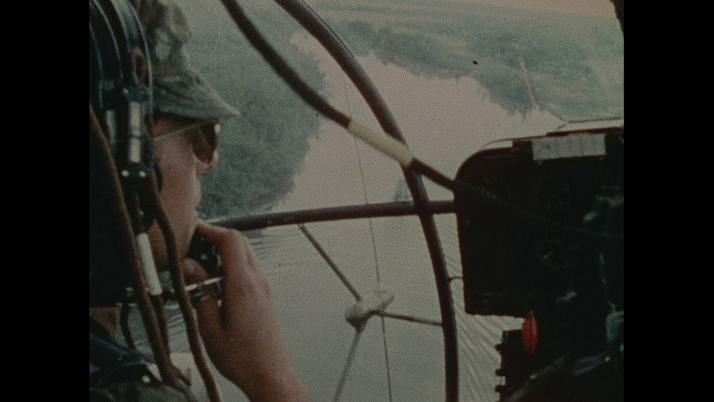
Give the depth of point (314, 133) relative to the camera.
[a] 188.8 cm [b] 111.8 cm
b
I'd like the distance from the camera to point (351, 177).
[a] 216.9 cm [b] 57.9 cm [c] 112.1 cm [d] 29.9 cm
c
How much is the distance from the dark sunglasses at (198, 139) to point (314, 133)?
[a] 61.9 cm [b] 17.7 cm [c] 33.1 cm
b
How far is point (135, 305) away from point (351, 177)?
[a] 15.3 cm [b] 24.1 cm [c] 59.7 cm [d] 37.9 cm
d
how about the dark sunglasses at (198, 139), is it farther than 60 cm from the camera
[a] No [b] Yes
b
